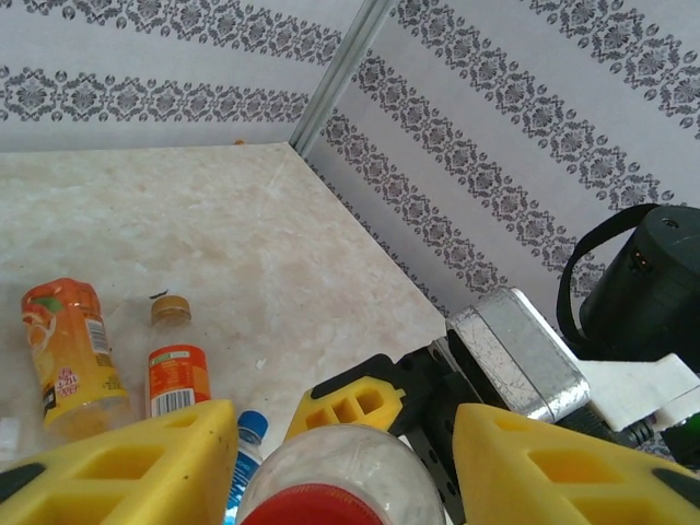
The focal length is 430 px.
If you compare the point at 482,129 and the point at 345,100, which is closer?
the point at 482,129

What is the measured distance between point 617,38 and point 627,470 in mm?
714

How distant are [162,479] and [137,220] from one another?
56.0 cm

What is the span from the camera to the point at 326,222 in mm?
782

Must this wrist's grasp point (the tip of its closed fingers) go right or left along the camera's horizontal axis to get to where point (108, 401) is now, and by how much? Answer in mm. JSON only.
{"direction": "left", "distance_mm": 189}

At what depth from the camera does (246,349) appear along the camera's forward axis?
1.693 feet

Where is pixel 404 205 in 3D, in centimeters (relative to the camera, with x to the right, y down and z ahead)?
(12.1, -12.0, 85.1)

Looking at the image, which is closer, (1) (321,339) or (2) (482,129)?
(1) (321,339)

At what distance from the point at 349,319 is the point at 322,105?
477 millimetres

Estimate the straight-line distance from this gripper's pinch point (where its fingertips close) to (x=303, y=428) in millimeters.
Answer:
93

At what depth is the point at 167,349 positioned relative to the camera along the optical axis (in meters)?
0.404

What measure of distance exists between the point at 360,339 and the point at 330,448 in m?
0.519

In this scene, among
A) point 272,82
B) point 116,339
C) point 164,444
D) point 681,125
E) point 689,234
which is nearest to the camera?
point 164,444

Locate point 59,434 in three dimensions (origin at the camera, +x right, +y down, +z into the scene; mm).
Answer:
(-225, 134, 338)

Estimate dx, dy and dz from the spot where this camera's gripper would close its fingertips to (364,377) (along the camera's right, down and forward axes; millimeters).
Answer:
(9, 14, 94)

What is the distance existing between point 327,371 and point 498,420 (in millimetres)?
491

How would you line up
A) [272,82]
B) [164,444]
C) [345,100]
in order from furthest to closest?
[345,100]
[272,82]
[164,444]

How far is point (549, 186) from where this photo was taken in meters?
0.687

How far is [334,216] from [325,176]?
0.171m

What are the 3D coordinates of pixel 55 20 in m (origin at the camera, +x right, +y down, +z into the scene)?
(-0.315, -0.269, 0.466)

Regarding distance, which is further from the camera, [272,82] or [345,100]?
[345,100]

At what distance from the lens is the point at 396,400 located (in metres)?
0.181

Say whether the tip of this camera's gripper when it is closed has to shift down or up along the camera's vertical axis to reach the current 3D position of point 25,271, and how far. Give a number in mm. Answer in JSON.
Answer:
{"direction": "up", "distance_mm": 28}

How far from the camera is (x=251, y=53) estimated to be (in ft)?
2.242

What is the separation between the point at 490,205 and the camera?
75.2 cm

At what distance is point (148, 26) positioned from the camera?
540 millimetres

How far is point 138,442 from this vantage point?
0.071 m
